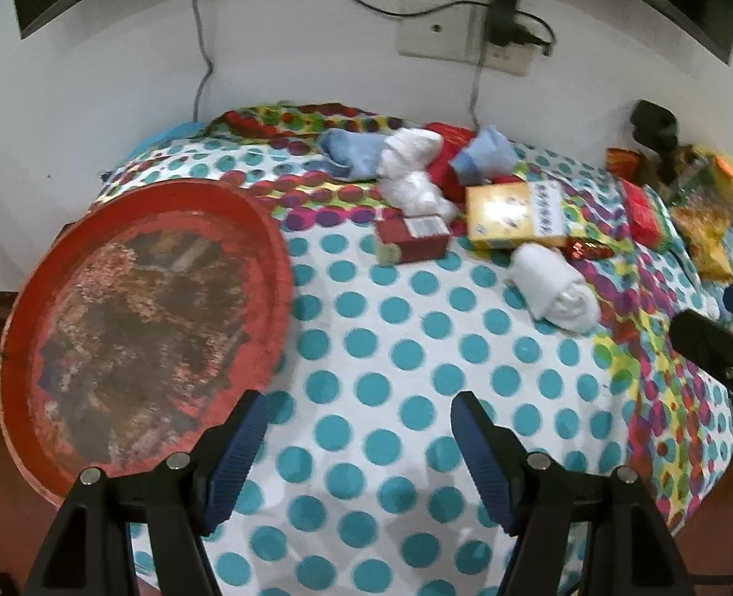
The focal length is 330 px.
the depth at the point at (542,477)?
approximately 6 centimetres
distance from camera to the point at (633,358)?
approximately 21 centimetres
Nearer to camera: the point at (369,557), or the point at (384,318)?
the point at (369,557)
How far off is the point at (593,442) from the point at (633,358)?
approximately 8 centimetres
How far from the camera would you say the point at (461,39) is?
approximately 30 centimetres
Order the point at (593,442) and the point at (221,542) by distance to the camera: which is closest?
the point at (221,542)
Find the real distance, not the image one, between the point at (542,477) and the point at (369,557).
approximately 15 centimetres
